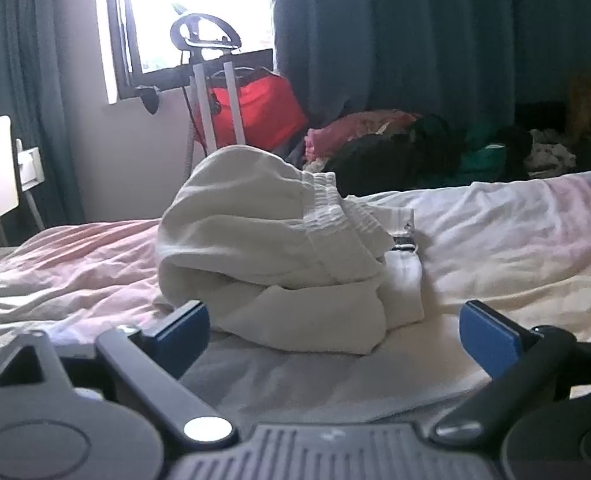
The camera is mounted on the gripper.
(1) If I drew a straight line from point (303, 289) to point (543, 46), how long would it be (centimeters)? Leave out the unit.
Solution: 173.5
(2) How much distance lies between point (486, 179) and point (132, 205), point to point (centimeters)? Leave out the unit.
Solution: 158.6
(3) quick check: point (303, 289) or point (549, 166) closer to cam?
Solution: point (303, 289)
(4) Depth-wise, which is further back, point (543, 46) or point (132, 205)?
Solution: point (132, 205)
